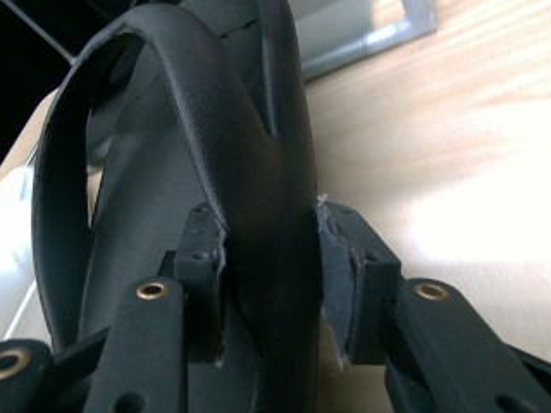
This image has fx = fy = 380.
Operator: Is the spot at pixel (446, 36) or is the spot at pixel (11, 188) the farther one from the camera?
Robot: The spot at pixel (11, 188).
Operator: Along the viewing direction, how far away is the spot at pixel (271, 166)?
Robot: Around 0.095 meters.
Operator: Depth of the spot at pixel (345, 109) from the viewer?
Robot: Around 0.205 meters.
